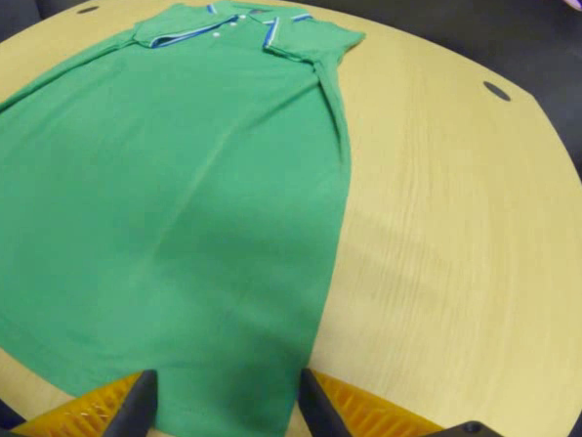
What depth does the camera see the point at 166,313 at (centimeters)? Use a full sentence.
The point at 166,313 has a depth from the camera of 13.8 centimeters.

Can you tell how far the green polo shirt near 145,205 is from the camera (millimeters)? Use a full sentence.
Seen from the camera, the green polo shirt near 145,205 lies at a depth of 173 millimeters.

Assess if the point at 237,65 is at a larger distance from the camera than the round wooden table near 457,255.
yes

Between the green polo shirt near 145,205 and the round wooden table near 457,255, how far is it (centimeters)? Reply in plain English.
Straight-line distance, the round wooden table near 457,255 to the green polo shirt near 145,205: 20.6 centimeters.

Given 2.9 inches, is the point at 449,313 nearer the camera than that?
no

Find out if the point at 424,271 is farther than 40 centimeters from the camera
no

